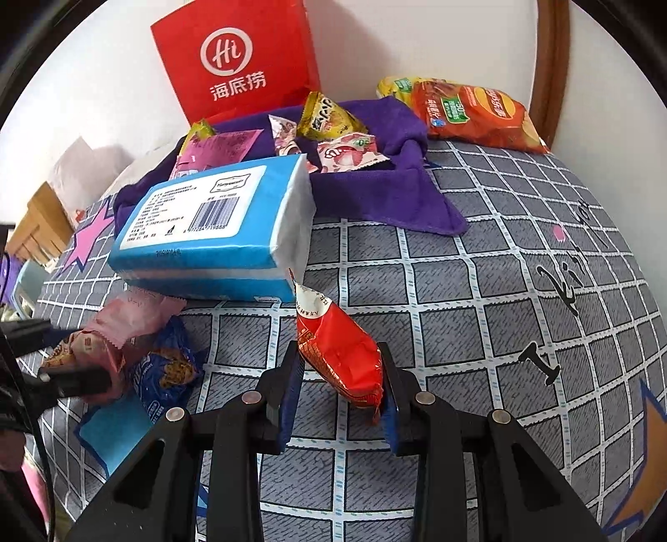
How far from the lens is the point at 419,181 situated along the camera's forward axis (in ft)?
0.558

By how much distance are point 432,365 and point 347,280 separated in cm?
7.5

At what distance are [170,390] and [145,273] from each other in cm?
8.4

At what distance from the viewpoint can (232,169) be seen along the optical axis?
158mm

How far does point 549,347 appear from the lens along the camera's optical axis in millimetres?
115

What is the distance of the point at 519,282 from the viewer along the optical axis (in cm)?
14.3

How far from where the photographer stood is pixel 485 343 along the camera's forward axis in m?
0.128

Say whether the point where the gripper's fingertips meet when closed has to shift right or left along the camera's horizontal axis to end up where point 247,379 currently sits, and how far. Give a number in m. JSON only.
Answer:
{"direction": "left", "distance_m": 0.054}

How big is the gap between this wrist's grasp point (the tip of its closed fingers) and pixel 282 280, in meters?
0.050

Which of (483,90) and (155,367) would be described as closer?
(155,367)

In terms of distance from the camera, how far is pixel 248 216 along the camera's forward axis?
127 millimetres

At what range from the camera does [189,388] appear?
133mm

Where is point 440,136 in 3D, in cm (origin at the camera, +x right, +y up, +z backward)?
(12.1, 17.4, -25.2)

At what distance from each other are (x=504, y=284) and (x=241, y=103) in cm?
41.6

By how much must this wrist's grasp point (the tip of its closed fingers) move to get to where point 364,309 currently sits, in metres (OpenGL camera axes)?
(0.014, 0.021, -0.021)

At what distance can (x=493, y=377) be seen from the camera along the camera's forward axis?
11.6 cm

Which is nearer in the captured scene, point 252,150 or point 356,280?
point 356,280

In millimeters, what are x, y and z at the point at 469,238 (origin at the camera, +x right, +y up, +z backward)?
(97, 33, -171)

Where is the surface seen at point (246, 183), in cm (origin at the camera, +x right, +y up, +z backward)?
(-5.7, 6.2, -14.3)

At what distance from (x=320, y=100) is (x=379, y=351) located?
265 millimetres

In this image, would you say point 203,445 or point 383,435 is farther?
point 383,435

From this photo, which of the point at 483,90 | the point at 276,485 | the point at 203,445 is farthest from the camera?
the point at 483,90

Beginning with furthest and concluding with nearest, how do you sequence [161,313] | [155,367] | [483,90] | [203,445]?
[483,90]
[161,313]
[155,367]
[203,445]

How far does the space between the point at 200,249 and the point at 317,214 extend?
10.6 cm

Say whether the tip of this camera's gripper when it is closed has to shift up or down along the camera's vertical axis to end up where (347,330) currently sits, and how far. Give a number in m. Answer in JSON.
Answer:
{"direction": "up", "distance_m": 0.018}

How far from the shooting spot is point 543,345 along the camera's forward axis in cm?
11.7

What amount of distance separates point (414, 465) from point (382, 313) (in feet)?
0.285
